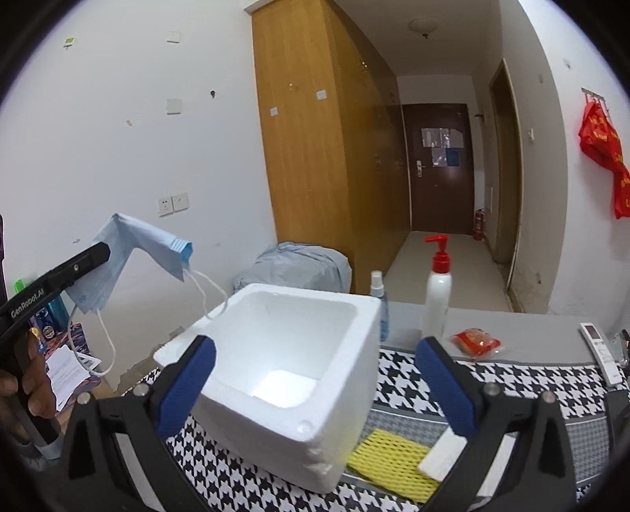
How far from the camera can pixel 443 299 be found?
1.013ft

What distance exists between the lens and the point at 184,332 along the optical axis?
224mm

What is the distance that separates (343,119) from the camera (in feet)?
4.043

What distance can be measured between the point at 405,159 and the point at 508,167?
1.683 meters

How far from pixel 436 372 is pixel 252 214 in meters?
1.553

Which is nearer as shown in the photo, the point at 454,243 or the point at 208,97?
the point at 208,97

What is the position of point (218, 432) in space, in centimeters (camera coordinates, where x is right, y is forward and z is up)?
(-10.3, 19.6, -17.3)

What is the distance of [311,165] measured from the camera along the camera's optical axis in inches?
55.43

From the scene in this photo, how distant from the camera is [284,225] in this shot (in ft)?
5.562

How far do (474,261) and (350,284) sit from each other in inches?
70.88

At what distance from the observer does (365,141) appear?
159.6cm

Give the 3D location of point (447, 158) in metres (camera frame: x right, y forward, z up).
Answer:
(1.969, 2.948, 1.636)

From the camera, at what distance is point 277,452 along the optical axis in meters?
0.142

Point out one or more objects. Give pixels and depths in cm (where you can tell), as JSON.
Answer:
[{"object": "table", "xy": [543, 335]}, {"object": "yellow foam net", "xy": [390, 457]}, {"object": "white foam box", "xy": [284, 355], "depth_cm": 32.1}]

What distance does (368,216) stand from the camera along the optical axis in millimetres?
1718

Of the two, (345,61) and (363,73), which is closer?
(345,61)

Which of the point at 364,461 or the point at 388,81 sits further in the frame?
the point at 388,81

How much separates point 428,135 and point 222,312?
150.45 inches
